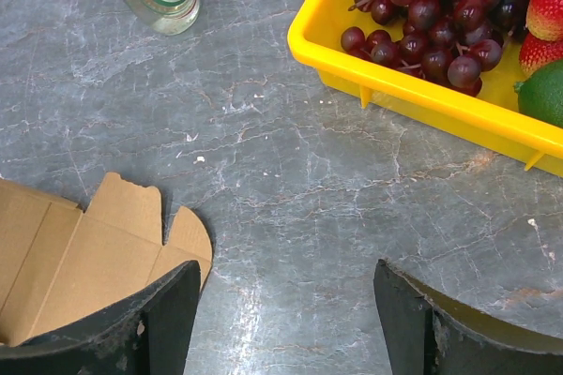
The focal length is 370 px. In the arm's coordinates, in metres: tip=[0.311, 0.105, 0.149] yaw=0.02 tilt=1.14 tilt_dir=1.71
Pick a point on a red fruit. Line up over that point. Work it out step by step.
Red fruit: pixel (538, 52)
Going straight down, the gripper lands at: (333, 291)
Error right in the picture ≈ 0.149 m
Error up in the picture ≈ 0.150 m
Picture right, in the arm's axes = (cos(yaw), sin(yaw)) = (cos(0.02), sin(0.02)) = (1.000, 0.020)
Picture up, in the arm's axes = (-sin(yaw), cos(yaw)) = (-0.020, 1.000)
Move = error right × picture right + error up × picture up = 0.149 × (1.000, 0.020) + 0.150 × (-0.020, 1.000) = (0.146, 0.153) m
New position = tip + move = (0.311, 0.105) + (0.146, 0.153) = (0.457, 0.258) m
Distance to move = √(0.146² + 0.153²) = 0.211 m
Already lined up (within 0.02 m)? 0.211 ≥ 0.02, so no
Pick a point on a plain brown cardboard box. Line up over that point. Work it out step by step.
Plain brown cardboard box: pixel (66, 262)
Going straight down, the gripper lands at: (333, 291)
Error right in the picture ≈ -0.249 m
Error up in the picture ≈ 0.034 m
Picture right, in the arm's axes = (cos(yaw), sin(yaw)) = (cos(0.02), sin(0.02)) = (1.000, 0.020)
Picture up, in the arm's axes = (-sin(yaw), cos(yaw)) = (-0.020, 1.000)
Move = error right × picture right + error up × picture up = -0.249 × (1.000, 0.020) + 0.034 × (-0.020, 1.000) = (-0.250, 0.029) m
New position = tip + move = (0.311, 0.105) + (-0.250, 0.029) = (0.061, 0.134) m
Distance to move = √((-0.250)² + 0.029²) = 0.252 m
Already lined up (within 0.02 m)? 0.252 ≥ 0.02, so no
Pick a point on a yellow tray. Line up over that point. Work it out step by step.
Yellow tray: pixel (490, 121)
Going straight down, the gripper lands at: (333, 291)
Error right in the picture ≈ 0.106 m
Error up in the picture ≈ 0.091 m
Picture right, in the arm's axes = (cos(yaw), sin(yaw)) = (cos(0.02), sin(0.02)) = (1.000, 0.020)
Picture up, in the arm's axes = (-sin(yaw), cos(yaw)) = (-0.020, 1.000)
Move = error right × picture right + error up × picture up = 0.106 × (1.000, 0.020) + 0.091 × (-0.020, 1.000) = (0.104, 0.093) m
New position = tip + move = (0.311, 0.105) + (0.104, 0.093) = (0.415, 0.198) m
Distance to move = √(0.104² + 0.093²) = 0.140 m
Already lined up (within 0.02 m)? 0.140 ≥ 0.02, so no
